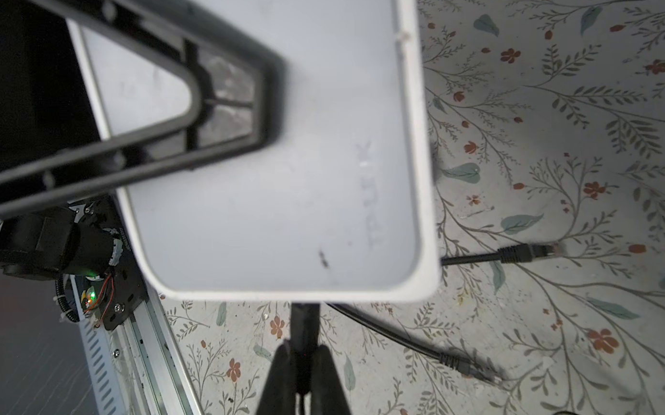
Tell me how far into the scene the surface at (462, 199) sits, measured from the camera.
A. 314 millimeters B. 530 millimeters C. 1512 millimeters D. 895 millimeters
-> A
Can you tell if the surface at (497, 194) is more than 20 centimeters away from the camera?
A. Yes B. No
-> A
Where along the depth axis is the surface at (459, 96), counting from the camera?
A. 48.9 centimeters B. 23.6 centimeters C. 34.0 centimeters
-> C
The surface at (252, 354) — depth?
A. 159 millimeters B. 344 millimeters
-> B
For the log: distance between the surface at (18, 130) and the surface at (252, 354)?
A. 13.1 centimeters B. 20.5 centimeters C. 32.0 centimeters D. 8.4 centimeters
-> C
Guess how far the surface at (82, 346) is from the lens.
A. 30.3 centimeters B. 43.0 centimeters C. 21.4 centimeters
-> B
